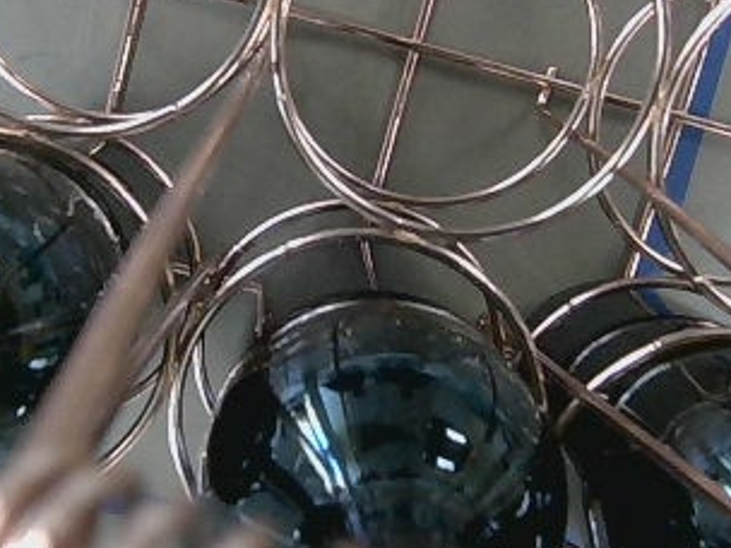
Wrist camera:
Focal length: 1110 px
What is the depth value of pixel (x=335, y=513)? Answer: 18.9 cm.
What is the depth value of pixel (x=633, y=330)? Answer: 28.6 cm.
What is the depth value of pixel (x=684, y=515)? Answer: 21.8 cm.
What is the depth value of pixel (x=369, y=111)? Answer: 35.1 cm.
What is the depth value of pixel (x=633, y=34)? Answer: 34.7 cm.
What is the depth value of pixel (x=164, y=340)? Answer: 30.9 cm.
